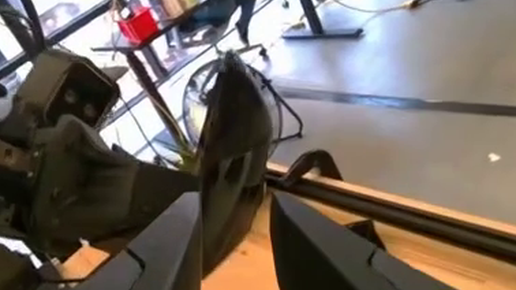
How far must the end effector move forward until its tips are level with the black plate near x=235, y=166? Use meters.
0.031 m
